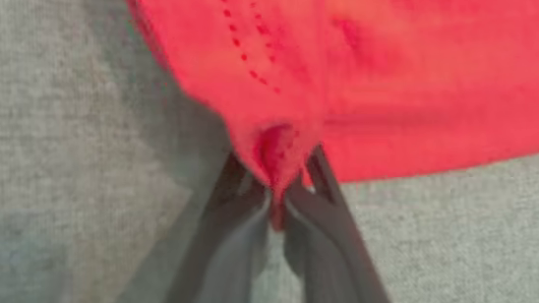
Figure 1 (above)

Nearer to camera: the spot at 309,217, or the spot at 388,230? The spot at 309,217.
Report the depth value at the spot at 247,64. Roughly 0.099 metres.
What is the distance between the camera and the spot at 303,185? I'd say 0.094 metres.
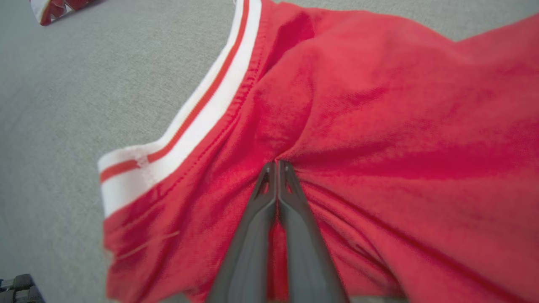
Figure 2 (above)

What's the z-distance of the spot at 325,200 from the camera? The spot at 325,200 sits about 0.089 metres away.
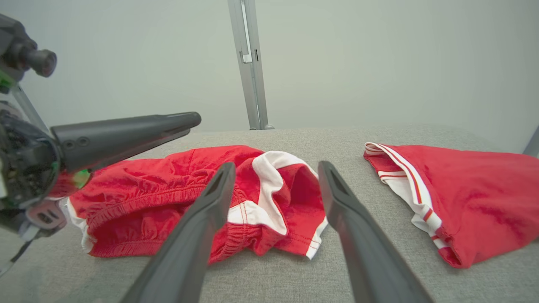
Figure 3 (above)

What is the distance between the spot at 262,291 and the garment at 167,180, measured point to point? About 0.160 metres.
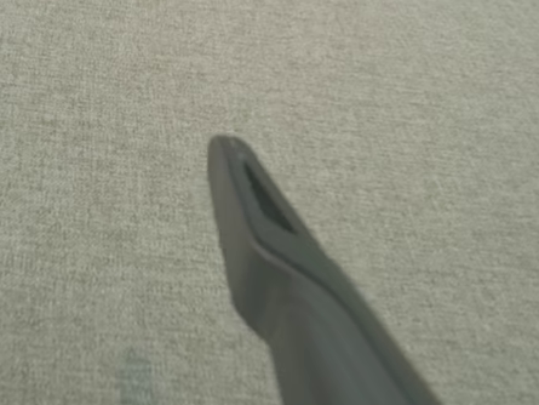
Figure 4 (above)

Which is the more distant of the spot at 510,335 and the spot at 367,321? The spot at 510,335 is further away.
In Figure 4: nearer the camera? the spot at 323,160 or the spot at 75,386 Looks like the spot at 75,386.
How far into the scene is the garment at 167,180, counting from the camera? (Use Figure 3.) I'd say 0.250 metres.
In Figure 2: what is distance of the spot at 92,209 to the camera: Roughly 0.117 metres from the viewpoint.
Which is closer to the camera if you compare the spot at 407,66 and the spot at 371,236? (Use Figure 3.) It's the spot at 371,236.
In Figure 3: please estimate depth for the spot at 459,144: Somewhere near 0.349 metres.
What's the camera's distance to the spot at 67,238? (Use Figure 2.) About 0.113 metres from the camera.
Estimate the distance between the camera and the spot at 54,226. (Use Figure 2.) Roughly 0.119 metres.
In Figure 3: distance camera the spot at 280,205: Its depth is about 0.217 metres.
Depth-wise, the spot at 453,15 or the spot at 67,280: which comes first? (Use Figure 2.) The spot at 67,280 is nearer the lens.
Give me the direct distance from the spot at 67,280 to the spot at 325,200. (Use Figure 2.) It comes to 0.138 metres.
